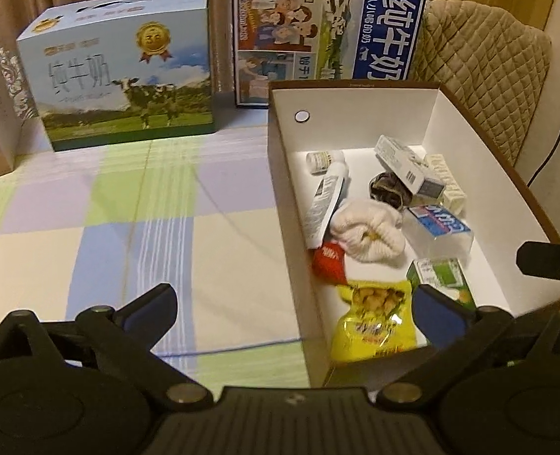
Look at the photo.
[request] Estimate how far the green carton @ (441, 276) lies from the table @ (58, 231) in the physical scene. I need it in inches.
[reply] 18.0
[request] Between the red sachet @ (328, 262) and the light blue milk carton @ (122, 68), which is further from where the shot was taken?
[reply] light blue milk carton
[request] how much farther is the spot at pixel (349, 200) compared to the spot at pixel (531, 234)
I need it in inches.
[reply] 5.8
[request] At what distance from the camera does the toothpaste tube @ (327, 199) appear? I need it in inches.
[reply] 16.8
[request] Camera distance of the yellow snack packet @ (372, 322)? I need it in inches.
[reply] 13.5
